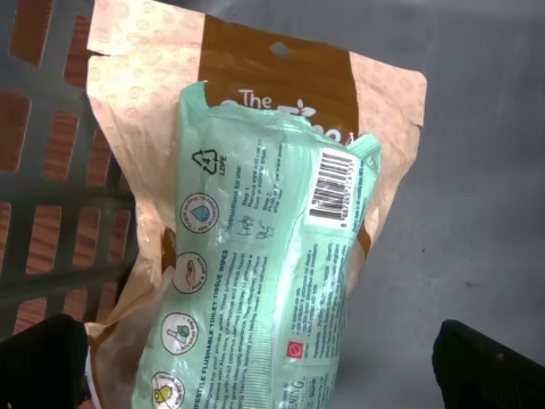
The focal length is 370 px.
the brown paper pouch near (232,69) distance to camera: 146 mm
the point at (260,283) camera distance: 126 mm
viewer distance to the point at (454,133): 185 mm
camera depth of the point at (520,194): 180 mm
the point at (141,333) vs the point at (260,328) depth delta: 35 mm
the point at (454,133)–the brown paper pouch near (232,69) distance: 114 mm
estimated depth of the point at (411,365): 185 mm
